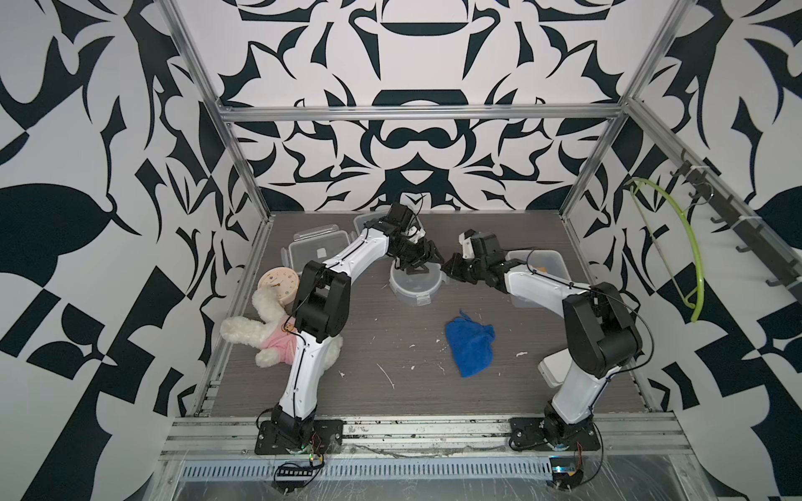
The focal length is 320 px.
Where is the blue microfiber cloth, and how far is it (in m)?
(471, 341), 0.859 m
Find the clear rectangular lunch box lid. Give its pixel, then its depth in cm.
(303, 242), 113.0 cm
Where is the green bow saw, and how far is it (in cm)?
(698, 311), 68.0 cm
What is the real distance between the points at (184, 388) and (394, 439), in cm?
55.1
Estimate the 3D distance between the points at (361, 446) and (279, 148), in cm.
90.6
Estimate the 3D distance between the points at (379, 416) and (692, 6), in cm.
122.3
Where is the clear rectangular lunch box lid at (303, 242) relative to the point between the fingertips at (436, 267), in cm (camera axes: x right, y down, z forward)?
-45.4, -7.7, 18.9
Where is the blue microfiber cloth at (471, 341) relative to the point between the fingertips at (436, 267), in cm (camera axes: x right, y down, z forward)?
8.6, 19.3, -8.2
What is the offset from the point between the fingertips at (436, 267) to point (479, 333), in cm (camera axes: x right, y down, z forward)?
11.1, 17.7, -6.8
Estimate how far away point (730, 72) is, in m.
0.697
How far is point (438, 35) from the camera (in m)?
0.810
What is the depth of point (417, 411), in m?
0.803
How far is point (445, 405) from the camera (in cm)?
80.4
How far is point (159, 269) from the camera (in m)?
0.736
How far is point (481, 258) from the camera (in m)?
0.757
